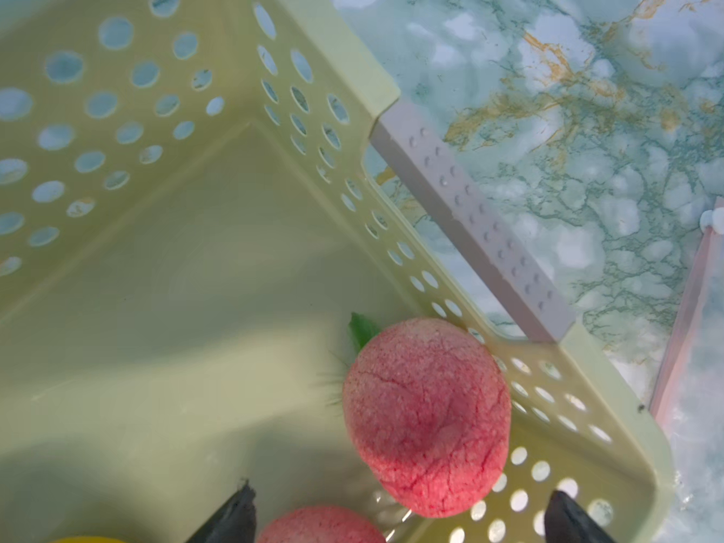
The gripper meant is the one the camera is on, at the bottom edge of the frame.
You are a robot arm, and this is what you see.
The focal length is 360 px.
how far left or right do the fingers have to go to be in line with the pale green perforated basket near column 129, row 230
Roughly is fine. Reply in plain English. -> Approximately 4 inches left.
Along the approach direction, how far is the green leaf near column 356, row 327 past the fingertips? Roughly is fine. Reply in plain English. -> Looks like 4 inches.
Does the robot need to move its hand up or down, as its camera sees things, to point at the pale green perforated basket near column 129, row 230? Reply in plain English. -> The answer is up.
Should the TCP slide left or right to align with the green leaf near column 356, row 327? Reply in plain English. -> The green leaf near column 356, row 327? left.
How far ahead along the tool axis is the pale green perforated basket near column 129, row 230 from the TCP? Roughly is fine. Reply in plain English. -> Around 3 inches to go.
